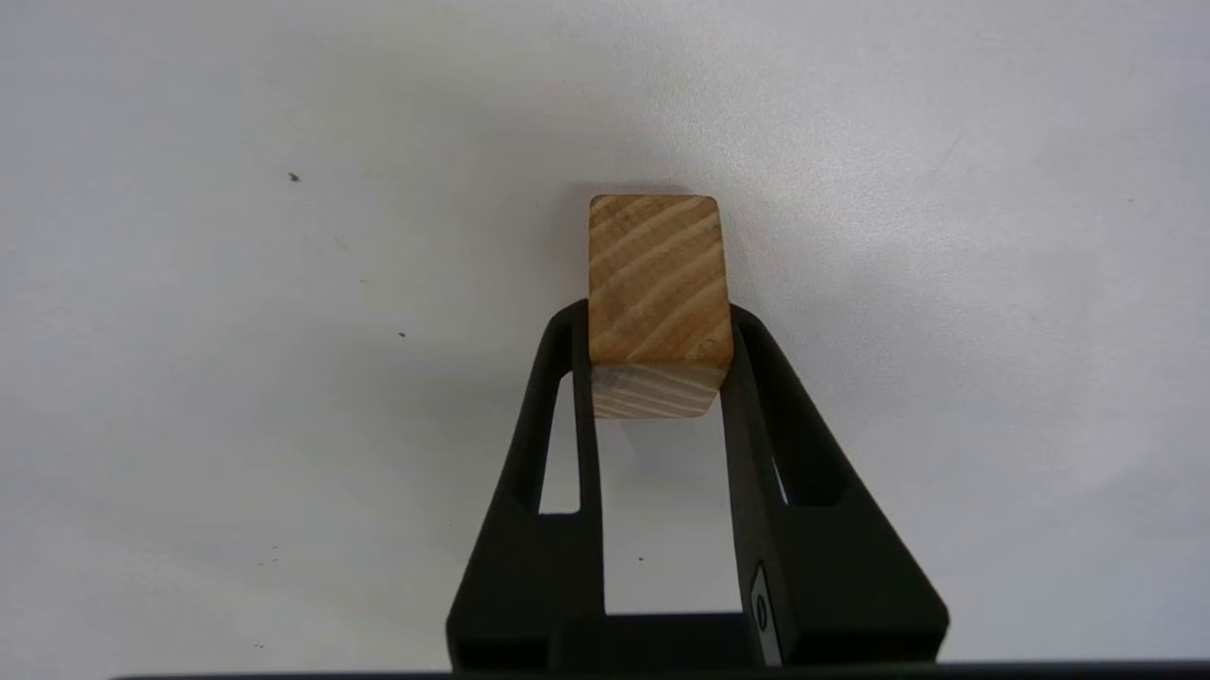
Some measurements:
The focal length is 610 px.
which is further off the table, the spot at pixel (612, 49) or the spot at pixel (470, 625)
the spot at pixel (470, 625)
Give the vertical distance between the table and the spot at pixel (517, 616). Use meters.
0.077 m
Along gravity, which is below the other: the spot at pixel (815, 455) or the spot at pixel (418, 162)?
the spot at pixel (418, 162)
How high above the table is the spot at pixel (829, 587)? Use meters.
0.077 m
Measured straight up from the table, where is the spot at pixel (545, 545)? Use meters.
0.067 m
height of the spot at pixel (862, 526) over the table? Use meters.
0.069 m
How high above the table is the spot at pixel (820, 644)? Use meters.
0.082 m
